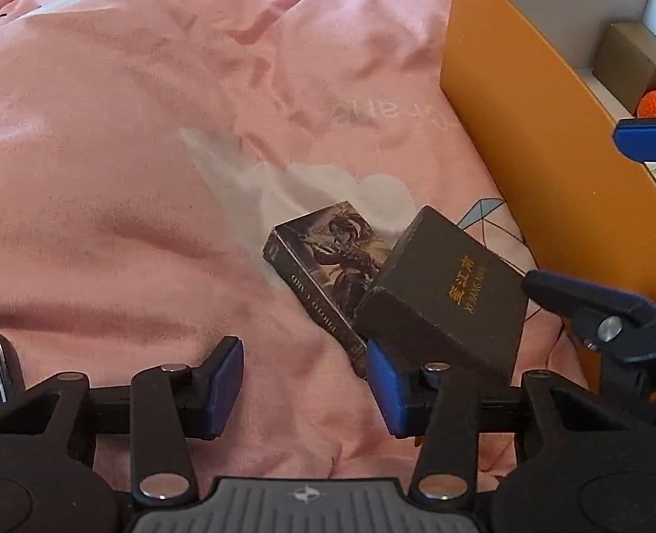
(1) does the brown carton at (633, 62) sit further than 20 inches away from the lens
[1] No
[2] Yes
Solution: 1
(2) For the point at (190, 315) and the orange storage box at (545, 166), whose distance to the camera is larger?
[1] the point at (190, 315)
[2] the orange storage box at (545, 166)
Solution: 2
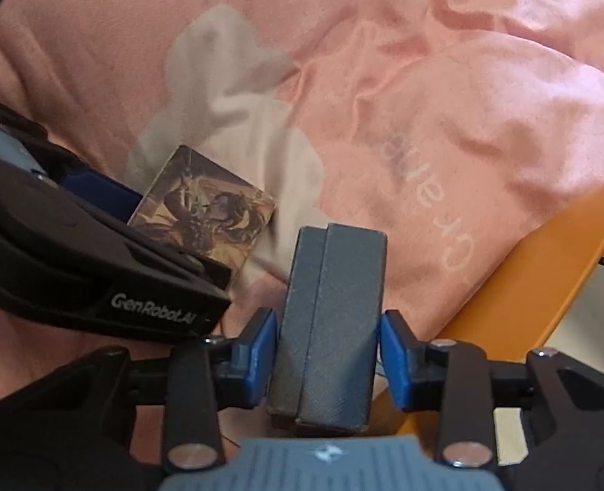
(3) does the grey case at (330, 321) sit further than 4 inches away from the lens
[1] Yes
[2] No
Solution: 1
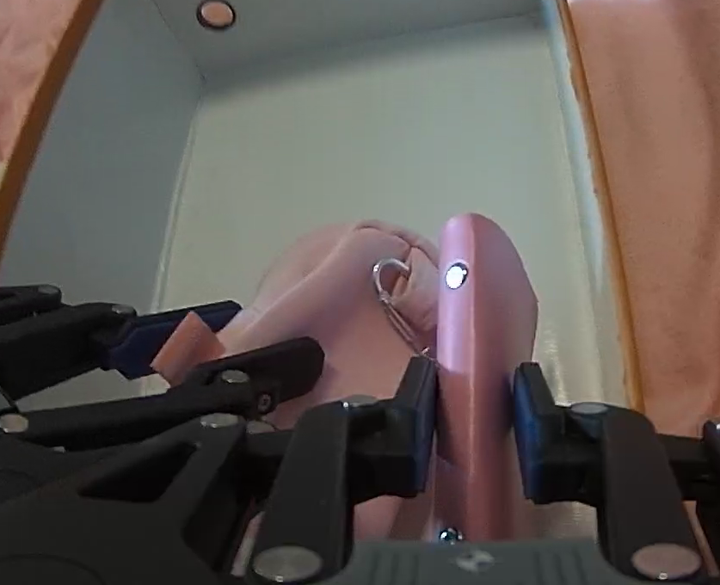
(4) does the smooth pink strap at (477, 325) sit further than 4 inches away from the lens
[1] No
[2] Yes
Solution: 2
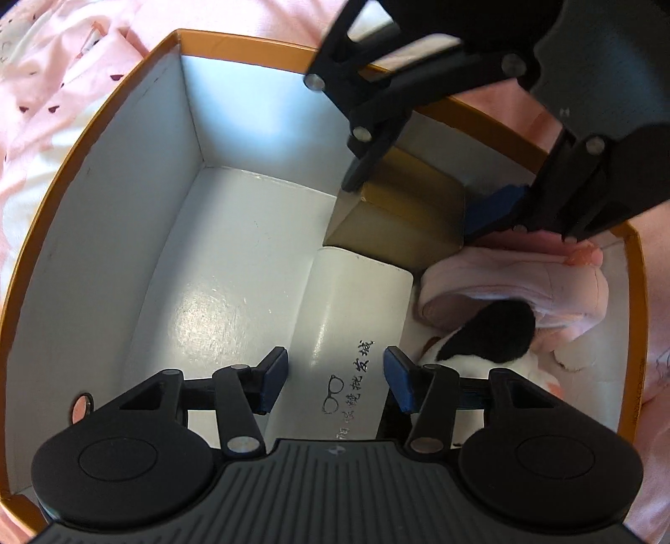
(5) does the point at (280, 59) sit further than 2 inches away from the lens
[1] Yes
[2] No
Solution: 1
